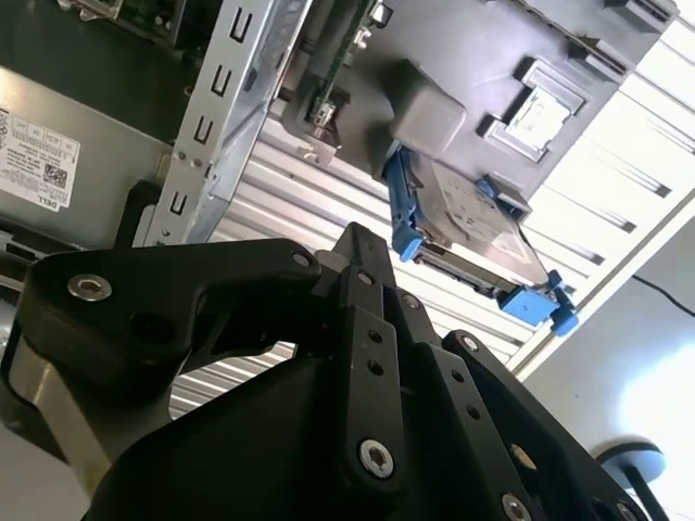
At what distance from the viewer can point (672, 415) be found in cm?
164.2

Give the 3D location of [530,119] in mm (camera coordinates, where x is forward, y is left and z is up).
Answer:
(324, -139, 106)

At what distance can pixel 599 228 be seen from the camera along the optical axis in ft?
1.291

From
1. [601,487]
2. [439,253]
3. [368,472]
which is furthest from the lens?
[439,253]

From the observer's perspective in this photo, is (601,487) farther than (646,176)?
No

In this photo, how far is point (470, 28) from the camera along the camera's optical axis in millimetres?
302

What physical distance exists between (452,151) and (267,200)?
163mm

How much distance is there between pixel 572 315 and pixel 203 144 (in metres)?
0.214

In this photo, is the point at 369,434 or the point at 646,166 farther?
the point at 646,166

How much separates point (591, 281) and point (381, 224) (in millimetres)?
221

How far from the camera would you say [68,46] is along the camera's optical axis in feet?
0.760

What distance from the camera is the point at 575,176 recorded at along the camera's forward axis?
36.8 centimetres

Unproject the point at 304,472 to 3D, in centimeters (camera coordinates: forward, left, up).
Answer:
(6.3, 0.6, -3.2)

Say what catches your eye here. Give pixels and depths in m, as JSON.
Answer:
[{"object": "green strip", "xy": [331, 76], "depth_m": 0.256}]

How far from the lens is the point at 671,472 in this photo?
187.2 centimetres

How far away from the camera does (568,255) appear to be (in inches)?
16.10

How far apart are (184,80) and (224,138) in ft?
0.397

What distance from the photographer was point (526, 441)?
90 millimetres
